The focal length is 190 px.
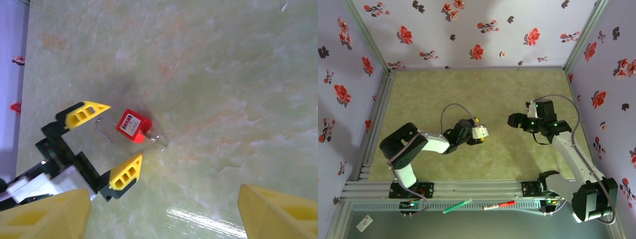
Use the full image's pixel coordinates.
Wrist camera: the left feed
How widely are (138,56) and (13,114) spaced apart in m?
0.631

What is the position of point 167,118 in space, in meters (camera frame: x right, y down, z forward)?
(0.011, -0.002, 0.284)

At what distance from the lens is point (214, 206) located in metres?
0.233

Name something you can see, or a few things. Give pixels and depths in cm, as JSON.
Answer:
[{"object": "red padlock", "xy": [133, 126], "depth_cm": 29.0}]

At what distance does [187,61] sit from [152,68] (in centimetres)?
6.3

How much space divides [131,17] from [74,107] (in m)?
0.204

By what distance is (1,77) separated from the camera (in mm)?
675

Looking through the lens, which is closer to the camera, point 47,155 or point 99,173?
point 47,155

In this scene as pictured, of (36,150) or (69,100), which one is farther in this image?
(36,150)

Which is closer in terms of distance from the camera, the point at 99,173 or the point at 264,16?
the point at 264,16

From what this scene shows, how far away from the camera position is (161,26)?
30.4cm

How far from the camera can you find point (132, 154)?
32.1 cm

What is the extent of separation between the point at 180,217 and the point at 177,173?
2.30 inches

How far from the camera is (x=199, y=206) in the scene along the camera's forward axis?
0.244 meters

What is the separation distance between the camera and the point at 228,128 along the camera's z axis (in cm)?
23.0

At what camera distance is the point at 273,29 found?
0.687 feet

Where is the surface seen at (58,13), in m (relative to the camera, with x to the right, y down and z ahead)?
(-0.280, -0.290, 0.524)

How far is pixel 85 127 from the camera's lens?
407 mm
